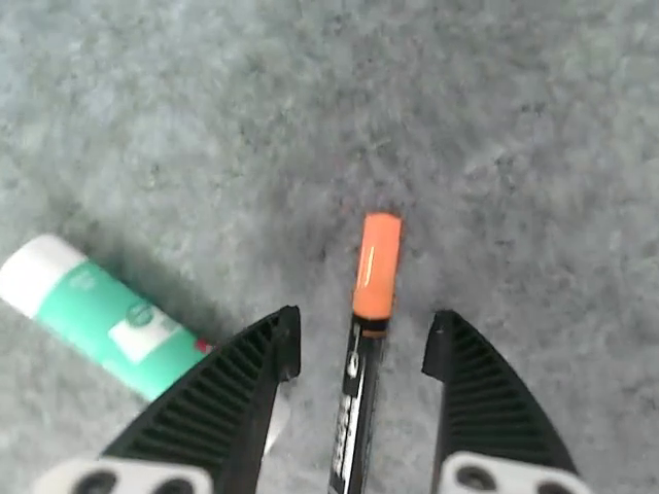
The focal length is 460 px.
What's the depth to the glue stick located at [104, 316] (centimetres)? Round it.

Along the camera's viewing axis, the glue stick located at [104, 316] is 12 cm out.

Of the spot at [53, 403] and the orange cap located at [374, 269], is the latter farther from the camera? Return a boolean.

False

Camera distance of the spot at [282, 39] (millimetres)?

Measured from the camera, the spot at [282, 39] is 120 mm away.

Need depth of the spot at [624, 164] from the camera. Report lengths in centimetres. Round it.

Seen from the camera, the spot at [624, 164] lies at a depth of 12 cm.

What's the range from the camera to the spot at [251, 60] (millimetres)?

From the lens, the spot at [251, 60] is about 122 mm away.

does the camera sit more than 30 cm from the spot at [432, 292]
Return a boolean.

False

